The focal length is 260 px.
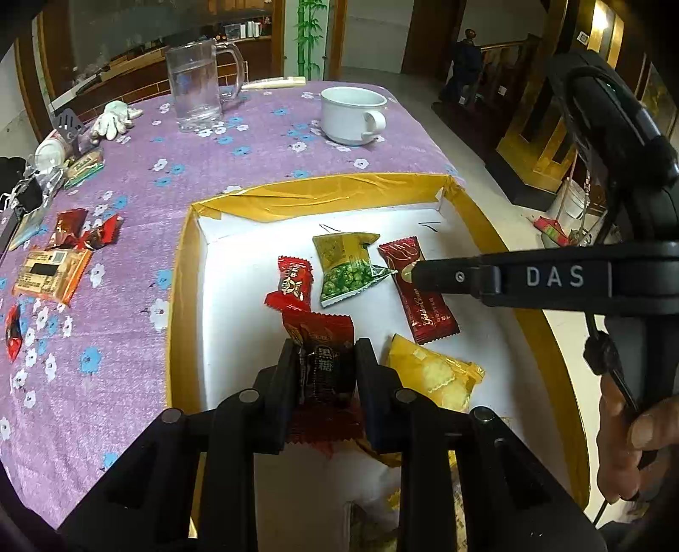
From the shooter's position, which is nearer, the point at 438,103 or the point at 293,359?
the point at 293,359

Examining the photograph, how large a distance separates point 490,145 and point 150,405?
262.2 cm

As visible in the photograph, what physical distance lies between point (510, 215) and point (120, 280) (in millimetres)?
1992

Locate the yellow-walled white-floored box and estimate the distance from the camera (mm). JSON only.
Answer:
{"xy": [187, 263], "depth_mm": 161}

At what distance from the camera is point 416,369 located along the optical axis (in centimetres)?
13.4

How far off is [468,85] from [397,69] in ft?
5.588

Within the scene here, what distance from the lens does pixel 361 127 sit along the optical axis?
0.281 meters

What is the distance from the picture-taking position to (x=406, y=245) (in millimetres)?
206

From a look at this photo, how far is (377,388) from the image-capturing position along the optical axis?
0.274 feet

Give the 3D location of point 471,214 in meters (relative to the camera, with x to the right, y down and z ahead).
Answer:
(0.124, -0.055, 0.194)

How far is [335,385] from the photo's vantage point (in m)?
0.106

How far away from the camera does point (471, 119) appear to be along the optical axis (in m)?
2.054

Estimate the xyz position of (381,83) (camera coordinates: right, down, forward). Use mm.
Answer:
(731, -2610, 2710)

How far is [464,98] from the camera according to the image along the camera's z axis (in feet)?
7.011

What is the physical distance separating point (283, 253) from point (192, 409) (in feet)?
0.436

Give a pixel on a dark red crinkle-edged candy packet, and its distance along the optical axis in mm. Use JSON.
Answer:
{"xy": [324, 361], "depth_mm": 110}

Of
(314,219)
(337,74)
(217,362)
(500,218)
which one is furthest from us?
(500,218)

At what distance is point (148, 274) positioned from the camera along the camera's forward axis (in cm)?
18.8

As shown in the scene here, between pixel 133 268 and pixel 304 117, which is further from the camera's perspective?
pixel 304 117
